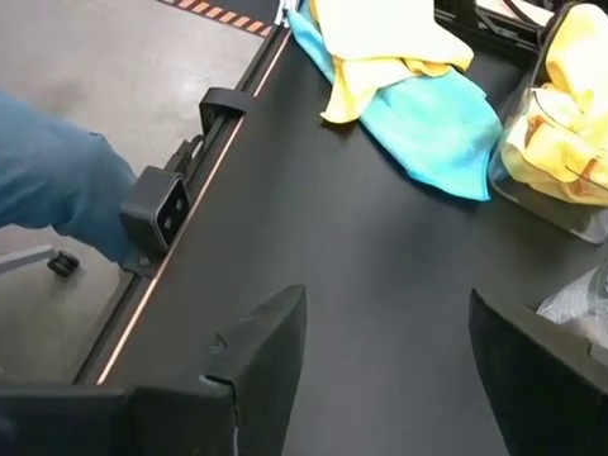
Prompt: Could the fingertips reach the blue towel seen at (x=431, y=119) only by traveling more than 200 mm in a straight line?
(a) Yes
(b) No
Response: a

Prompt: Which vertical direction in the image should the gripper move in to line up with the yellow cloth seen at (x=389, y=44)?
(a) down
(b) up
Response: b

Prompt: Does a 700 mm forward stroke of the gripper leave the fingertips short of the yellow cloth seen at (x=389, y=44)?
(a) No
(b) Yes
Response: a

